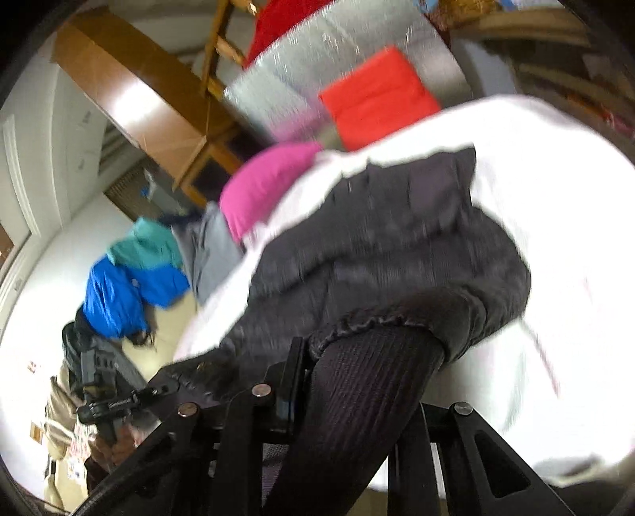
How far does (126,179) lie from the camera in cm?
337.2

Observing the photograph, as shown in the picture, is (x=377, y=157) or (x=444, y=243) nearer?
(x=444, y=243)

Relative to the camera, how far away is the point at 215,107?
0.980 m

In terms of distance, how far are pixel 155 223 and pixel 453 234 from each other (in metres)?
1.146

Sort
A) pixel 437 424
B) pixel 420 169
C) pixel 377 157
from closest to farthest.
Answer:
1. pixel 437 424
2. pixel 420 169
3. pixel 377 157

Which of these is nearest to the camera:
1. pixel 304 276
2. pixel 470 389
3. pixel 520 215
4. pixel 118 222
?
pixel 470 389

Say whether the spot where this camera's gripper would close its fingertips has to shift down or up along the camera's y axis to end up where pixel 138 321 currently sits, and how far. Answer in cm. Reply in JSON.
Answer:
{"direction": "down", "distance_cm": 11.4}

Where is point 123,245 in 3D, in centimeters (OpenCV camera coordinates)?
(-88.0, -14.8, 81.3)

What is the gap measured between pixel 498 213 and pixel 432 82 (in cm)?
84.4

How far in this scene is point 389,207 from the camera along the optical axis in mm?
334

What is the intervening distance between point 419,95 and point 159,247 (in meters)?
1.193

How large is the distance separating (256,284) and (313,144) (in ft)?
1.595

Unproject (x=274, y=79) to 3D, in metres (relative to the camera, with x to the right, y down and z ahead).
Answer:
(-0.209, -0.895, 0.811)

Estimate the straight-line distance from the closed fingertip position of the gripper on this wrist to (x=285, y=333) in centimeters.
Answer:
23.5

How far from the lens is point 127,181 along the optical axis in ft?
11.191

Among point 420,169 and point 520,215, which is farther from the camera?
point 420,169

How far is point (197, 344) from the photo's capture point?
26.50 inches

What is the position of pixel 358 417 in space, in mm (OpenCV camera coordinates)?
(11, 40, 63)

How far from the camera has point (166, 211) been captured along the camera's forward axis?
3948 mm

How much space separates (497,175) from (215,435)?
0.433 metres

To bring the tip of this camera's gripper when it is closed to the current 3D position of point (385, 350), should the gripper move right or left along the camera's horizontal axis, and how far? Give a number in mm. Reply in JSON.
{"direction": "right", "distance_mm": 21}

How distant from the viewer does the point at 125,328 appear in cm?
63.3

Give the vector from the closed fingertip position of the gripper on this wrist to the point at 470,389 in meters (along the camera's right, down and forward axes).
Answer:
(0.127, 0.059, 0.037)

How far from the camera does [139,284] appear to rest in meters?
0.752

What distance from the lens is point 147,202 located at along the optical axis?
374.6 centimetres

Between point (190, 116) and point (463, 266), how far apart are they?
1276 millimetres

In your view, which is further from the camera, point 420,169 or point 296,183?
point 296,183
